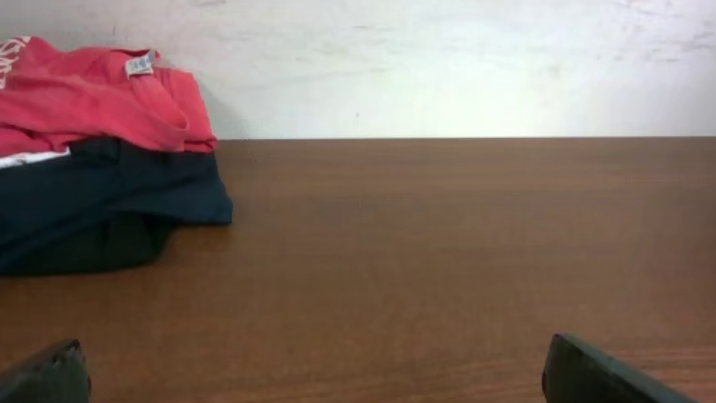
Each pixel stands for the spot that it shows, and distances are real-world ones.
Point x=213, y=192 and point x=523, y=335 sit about 290 millimeters from each other.
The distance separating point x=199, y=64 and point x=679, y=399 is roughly 572 millimeters.
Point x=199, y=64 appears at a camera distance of 554 millimeters.
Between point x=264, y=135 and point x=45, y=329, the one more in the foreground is point x=45, y=329.
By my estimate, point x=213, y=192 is 437 millimeters from the camera.
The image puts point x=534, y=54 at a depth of 633 millimeters.
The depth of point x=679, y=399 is 71 millimeters.
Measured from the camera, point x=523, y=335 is 352 millimeters away.
